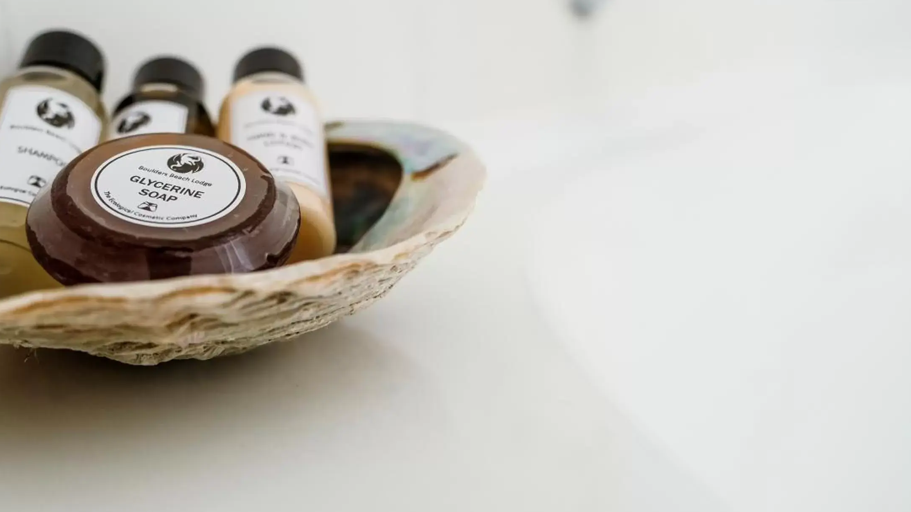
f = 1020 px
What's the span of the black bottle cap at (66,55) along its longest direction? Tell me briefly. Estimated 2.2cm.
Estimate the conditioner bottle at (163,102)'s real width, not how big it looks in the image. Tell me briefly. Approximately 2.7cm.
what is distance between the conditioner bottle at (163,102) and the black bottle cap at (66,55)
Tell me briefly. Looks like 2.9cm.
Looking at this photo, what's the depth of the conditioner bottle at (163,102)? Tell me briefly. About 27.8cm from the camera.
